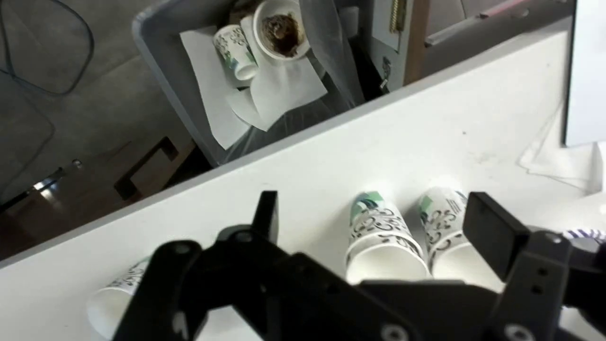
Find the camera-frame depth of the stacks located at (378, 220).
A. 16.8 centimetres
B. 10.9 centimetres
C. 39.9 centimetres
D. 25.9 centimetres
C
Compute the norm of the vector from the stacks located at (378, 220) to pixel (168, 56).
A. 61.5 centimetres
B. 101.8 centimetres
A
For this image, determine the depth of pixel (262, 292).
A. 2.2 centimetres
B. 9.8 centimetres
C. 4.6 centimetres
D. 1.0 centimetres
B
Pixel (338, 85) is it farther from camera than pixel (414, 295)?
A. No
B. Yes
B
